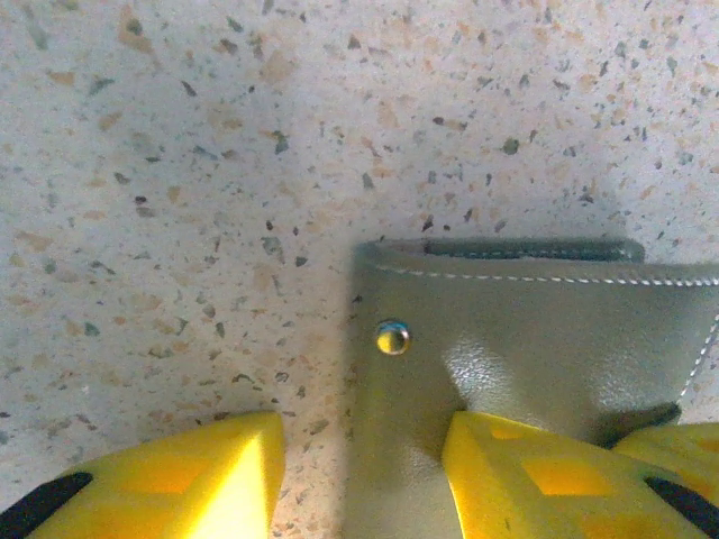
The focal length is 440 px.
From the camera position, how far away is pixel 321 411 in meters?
0.093

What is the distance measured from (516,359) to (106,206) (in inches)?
3.03

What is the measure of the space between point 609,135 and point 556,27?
0.027 m

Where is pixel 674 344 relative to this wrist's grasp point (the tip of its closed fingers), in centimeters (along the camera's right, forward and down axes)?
(6.7, 0.0, -1.8)

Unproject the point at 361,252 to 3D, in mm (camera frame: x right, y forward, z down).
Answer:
(0, 84, -3)

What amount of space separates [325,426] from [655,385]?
2.87 inches

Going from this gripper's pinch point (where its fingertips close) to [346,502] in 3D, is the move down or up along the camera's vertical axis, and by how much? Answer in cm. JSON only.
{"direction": "down", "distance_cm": 2.1}

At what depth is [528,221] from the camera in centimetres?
9.5

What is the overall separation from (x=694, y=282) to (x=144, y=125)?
10.8 centimetres

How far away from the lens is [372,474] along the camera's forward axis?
0.307 ft

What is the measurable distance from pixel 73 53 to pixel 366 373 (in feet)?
0.228

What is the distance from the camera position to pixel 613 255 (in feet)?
0.341

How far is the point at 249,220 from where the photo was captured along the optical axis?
76 millimetres

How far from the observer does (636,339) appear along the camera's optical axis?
0.090 metres

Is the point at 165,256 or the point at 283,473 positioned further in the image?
the point at 283,473

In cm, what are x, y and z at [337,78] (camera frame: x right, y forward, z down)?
(-0.4, 7.3, -3.2)

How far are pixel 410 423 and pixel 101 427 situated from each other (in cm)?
5.8

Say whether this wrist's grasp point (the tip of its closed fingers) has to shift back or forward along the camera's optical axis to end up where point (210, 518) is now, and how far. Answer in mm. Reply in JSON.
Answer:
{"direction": "back", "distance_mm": 38}

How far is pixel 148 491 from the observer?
0.061 m

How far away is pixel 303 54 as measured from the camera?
0.230 ft

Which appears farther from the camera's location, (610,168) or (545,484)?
(610,168)

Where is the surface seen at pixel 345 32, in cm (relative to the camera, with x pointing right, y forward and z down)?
(-0.2, 7.1, -3.9)

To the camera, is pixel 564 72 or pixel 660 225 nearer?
pixel 564 72

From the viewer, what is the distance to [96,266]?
0.231 ft

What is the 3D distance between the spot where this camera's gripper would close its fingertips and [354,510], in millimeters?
24
